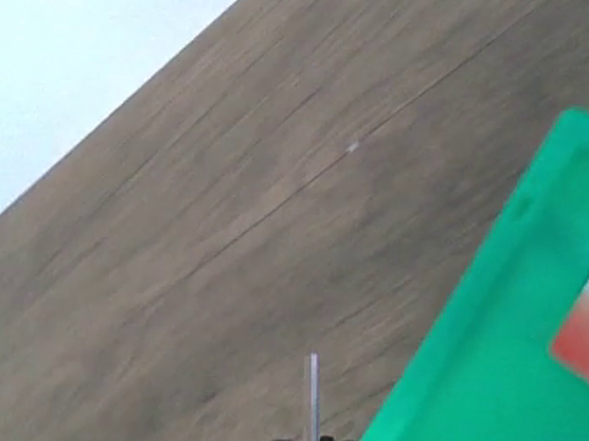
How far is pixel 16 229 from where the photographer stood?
52.2cm

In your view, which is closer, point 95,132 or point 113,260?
point 113,260

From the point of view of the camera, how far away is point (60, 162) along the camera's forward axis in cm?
52.0

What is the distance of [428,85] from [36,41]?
0.847ft

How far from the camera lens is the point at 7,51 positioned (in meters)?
0.444

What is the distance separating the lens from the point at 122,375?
39.8 centimetres

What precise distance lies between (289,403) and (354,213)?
98 millimetres

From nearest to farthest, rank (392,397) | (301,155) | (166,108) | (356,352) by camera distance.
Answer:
(392,397), (356,352), (301,155), (166,108)

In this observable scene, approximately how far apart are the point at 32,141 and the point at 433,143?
0.311 metres

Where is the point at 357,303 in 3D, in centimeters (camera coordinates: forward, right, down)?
(32.3, 3.0, 3.9)

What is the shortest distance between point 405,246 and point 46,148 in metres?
0.312

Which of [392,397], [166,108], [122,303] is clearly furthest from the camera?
[166,108]

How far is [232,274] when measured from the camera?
1.235ft

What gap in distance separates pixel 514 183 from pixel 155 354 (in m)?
0.217

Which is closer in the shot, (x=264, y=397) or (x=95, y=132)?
(x=264, y=397)

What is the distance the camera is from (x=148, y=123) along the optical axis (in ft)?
1.552

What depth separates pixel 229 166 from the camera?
1.345 ft

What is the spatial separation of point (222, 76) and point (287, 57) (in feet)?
0.170

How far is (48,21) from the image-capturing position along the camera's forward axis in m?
0.438

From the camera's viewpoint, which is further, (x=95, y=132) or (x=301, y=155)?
(x=95, y=132)

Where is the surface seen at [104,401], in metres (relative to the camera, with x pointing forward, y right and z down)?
(0.399, -0.111, 0.106)

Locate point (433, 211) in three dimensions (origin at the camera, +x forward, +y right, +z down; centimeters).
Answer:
(31.8, 6.4, -0.4)

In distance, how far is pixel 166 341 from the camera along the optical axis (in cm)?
38.7
